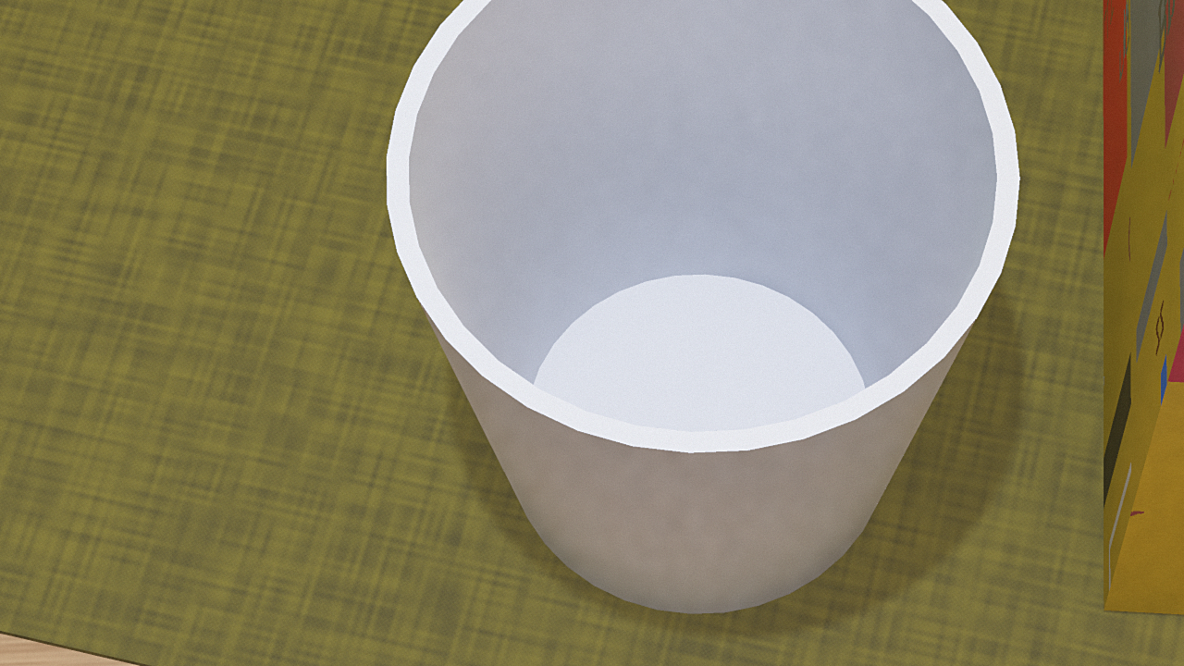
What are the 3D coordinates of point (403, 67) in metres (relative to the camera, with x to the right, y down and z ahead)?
(-0.031, -0.044, 0.571)

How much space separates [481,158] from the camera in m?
0.495

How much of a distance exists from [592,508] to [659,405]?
0.057 meters

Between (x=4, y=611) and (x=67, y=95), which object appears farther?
(x=67, y=95)

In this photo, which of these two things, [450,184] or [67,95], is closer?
[450,184]

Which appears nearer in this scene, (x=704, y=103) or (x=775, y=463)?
(x=775, y=463)

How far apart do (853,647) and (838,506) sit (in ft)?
0.131

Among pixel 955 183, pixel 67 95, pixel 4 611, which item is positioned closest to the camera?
pixel 955 183

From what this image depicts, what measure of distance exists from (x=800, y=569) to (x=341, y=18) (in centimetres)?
13.0

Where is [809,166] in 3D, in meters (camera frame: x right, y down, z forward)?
(0.033, -0.025, 0.517)

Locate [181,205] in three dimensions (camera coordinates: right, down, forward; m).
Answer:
(-0.067, -0.021, 0.559)

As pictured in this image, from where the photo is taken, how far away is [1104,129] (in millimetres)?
558

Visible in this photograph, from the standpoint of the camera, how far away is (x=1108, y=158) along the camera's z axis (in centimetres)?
55.0

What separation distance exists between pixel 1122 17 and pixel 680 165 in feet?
0.246

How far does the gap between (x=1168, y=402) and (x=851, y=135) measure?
0.072 m

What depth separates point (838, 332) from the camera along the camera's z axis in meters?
0.540

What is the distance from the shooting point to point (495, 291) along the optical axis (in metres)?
0.513

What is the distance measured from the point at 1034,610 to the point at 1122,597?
0.014 meters

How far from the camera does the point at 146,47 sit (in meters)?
0.573

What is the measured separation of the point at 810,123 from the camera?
51.0 cm

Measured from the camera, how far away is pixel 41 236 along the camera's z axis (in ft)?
1.827

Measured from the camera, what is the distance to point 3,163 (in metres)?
0.564

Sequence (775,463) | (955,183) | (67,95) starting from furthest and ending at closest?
1. (67,95)
2. (955,183)
3. (775,463)
